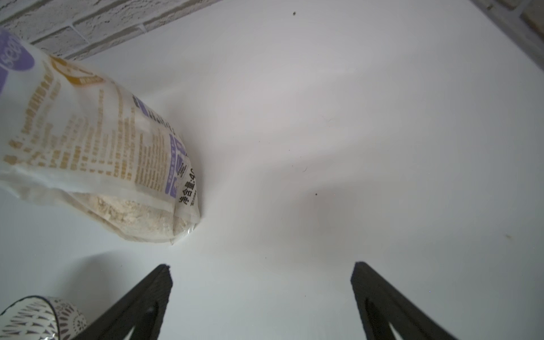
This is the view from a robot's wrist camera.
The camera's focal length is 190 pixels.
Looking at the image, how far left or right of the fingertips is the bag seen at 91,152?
left by 12.7 cm
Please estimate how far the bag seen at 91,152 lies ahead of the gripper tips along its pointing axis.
6.4 cm
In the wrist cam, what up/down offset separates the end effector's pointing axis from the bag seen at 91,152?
up by 3.5 cm
